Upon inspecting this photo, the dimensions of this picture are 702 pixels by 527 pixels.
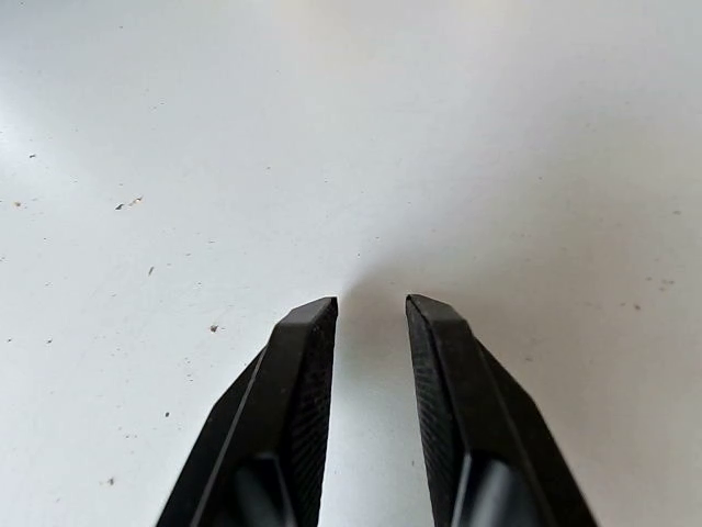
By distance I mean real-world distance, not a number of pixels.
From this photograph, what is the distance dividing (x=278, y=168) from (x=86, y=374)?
0.102 m

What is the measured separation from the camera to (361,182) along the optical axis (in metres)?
0.132

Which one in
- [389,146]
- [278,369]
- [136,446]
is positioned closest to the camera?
[278,369]

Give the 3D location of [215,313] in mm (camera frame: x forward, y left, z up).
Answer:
(116, 51, -10)

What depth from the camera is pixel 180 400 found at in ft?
0.345

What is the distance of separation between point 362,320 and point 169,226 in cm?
8.9

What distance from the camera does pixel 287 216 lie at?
0.130 m

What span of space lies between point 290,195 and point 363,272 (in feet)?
0.154

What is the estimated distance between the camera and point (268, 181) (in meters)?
0.138

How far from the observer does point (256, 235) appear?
0.128m

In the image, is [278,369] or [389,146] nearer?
[278,369]

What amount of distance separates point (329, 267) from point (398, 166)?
5.2 cm

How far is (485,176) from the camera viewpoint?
127mm

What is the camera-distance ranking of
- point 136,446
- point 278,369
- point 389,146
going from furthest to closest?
point 389,146 → point 136,446 → point 278,369

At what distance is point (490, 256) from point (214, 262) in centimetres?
10.0

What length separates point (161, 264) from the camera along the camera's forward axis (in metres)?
0.127

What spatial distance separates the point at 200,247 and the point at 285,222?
1.35 inches

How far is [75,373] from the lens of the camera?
11.3 cm

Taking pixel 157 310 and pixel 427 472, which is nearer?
pixel 427 472

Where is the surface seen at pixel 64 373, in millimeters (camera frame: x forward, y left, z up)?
(113, 101, -30)

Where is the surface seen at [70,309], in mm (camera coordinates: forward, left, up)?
(123, 108, -9)

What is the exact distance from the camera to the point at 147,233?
0.134m

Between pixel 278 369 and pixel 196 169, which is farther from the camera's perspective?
pixel 196 169
